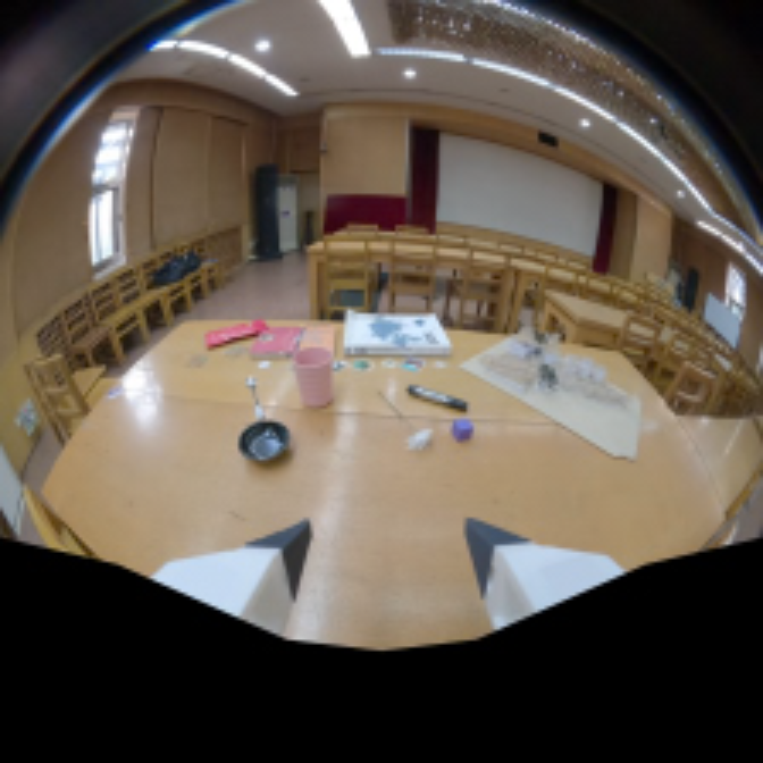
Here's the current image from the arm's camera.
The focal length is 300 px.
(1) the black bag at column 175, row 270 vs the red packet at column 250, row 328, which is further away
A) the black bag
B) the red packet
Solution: A
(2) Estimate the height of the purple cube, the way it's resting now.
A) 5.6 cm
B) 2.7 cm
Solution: B
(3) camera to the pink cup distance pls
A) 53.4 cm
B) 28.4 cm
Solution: A
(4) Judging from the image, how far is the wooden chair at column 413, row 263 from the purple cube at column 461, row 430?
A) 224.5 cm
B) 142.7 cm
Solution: A
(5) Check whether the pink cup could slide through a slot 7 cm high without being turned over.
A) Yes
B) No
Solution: B
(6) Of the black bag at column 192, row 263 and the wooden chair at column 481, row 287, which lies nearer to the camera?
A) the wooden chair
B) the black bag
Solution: A
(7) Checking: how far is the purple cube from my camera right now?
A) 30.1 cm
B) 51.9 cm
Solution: B
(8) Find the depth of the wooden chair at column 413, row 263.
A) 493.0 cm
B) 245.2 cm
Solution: B
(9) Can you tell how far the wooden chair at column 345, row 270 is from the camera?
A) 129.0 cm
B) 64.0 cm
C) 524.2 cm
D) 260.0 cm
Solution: D
